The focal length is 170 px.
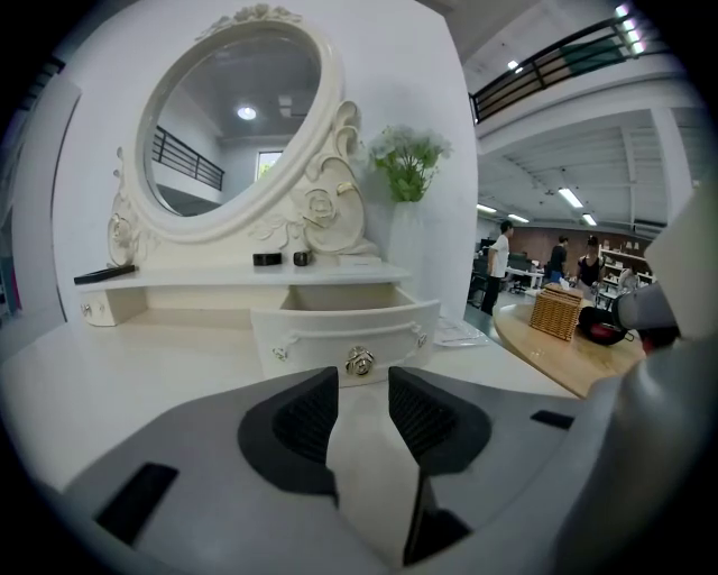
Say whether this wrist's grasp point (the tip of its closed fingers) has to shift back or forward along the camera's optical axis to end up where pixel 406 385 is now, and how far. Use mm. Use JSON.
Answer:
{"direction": "back", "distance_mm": 37}

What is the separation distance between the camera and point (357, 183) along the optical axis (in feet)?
0.955

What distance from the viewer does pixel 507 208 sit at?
3162mm

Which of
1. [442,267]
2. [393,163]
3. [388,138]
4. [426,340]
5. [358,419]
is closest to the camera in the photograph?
[358,419]

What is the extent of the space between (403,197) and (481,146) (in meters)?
2.914

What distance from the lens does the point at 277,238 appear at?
0.281 metres

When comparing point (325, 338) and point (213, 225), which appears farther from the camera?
point (213, 225)

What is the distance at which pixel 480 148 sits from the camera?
1783 millimetres

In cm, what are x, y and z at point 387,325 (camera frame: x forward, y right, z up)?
(13.6, 2.1, -3.3)

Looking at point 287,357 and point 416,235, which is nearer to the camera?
point 287,357

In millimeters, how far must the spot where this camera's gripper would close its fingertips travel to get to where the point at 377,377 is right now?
50

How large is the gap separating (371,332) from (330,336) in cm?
3.3

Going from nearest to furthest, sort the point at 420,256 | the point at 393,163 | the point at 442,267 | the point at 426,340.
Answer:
the point at 426,340 → the point at 393,163 → the point at 420,256 → the point at 442,267

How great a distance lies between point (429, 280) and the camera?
0.408 meters

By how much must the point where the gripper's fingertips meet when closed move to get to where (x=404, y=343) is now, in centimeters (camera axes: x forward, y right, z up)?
(3.5, 3.0, 0.1)

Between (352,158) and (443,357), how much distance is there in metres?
0.354

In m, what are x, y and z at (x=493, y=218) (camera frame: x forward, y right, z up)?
(3.514, 3.339, 1.699)

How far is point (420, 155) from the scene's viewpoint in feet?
0.819

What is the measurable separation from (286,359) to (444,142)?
378mm

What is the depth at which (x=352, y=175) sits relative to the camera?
0.923 ft

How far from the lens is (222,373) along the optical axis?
5.37 inches

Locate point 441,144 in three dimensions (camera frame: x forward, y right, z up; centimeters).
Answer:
(22.2, 13.5, 23.9)

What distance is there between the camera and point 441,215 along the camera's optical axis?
37.8 centimetres

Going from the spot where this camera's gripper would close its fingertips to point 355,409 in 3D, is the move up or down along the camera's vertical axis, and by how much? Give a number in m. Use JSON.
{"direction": "down", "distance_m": 0.050}

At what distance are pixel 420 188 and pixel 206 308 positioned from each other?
45.4 centimetres

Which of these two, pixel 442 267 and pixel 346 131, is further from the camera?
pixel 442 267

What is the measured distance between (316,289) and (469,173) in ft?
1.648
